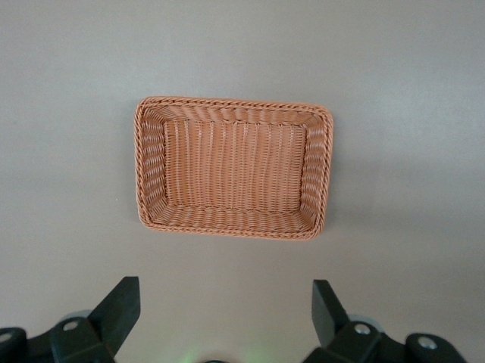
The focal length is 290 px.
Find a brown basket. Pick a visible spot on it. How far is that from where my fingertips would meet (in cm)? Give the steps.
Where the fingertips would meet: pixel (226, 295), depth ≈ 16.4 cm
Brown basket: pixel (228, 166), depth ≈ 58.3 cm
Forward = object depth - fingertip depth = 58.3 - 16.4 = 41.9 cm
Right of the fingertips ≈ -2.2 cm
Down from the fingertips ≈ -9.8 cm
Total distance = √(forward² + right² + down²) = √(41.9² + (-2.2)² + (-9.8)²) = 43.1 cm
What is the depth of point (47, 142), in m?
0.59
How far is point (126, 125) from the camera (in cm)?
57.6
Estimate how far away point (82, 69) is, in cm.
55.7
